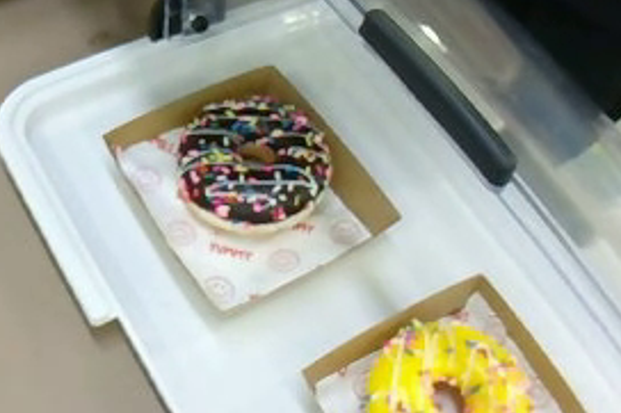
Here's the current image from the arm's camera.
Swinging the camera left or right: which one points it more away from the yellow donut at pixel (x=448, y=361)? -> Left.
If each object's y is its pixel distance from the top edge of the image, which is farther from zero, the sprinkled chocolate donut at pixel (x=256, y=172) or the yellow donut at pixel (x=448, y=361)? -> The yellow donut.
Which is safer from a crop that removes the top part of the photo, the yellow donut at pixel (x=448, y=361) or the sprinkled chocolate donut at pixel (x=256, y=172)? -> The yellow donut.
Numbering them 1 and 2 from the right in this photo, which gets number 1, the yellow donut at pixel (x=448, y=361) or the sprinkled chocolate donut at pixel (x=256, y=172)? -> The yellow donut.
